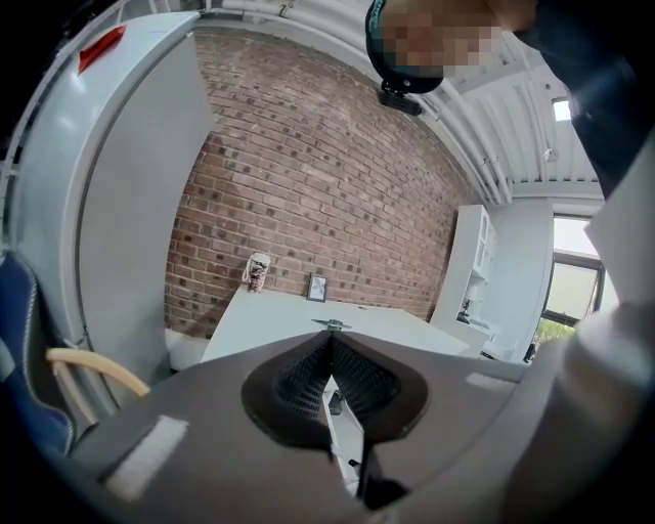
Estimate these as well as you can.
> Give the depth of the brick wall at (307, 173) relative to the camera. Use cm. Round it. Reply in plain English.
The depth of the brick wall at (307, 173) is 76 cm.
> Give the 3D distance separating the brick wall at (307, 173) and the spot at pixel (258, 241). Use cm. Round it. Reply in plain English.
The distance of the brick wall at (307, 173) from the spot at pixel (258, 241) is about 44 cm.
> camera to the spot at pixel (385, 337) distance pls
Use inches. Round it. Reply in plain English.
In camera coordinates, the spot at pixel (385, 337) has a depth of 24 in.
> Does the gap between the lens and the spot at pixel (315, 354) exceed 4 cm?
Yes.
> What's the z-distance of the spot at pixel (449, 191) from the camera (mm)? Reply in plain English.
Relative to the camera, the spot at pixel (449, 191) sits at a depth of 1282 mm.
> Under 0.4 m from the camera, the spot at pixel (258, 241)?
No.
